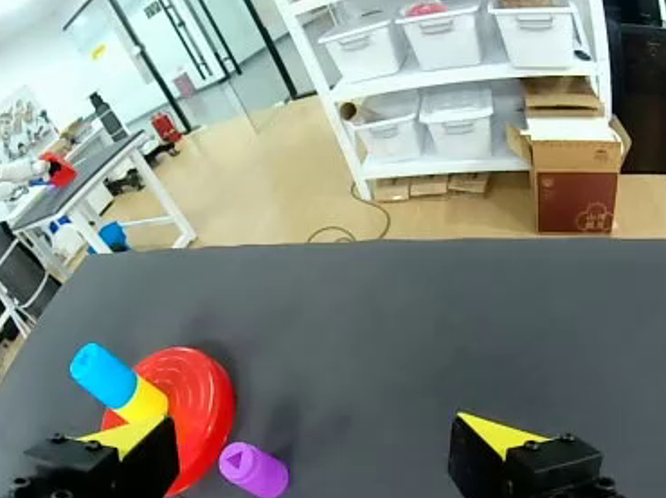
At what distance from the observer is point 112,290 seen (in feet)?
1.980

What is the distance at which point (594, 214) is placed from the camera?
1.183 meters

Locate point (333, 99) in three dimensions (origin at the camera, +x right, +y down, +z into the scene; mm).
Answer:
(5, -636, 1532)

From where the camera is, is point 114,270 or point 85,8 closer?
point 114,270

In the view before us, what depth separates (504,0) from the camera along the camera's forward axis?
1.088 meters

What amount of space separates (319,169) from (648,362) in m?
2.209

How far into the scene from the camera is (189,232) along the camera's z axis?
227.3 centimetres

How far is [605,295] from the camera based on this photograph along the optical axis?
0.279 meters

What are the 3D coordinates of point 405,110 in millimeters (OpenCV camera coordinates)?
(320, -619, 1593)

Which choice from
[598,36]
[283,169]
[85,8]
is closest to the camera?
[598,36]

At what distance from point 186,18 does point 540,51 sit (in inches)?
151.07

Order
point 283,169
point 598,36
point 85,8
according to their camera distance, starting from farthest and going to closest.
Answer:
point 85,8, point 283,169, point 598,36

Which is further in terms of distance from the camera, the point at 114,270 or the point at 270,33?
the point at 270,33

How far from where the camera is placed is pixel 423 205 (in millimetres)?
1719

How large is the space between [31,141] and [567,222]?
4.930m

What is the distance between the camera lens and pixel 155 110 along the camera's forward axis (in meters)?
4.180

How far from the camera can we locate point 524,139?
1257 millimetres

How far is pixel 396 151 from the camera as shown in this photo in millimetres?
1705

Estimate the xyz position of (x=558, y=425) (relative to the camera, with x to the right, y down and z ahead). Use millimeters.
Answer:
(167, 124, 221)

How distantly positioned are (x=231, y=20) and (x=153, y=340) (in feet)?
14.498

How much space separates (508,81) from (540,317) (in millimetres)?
1592

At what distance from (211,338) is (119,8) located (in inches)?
183.01

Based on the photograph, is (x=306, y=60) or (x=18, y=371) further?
(x=306, y=60)
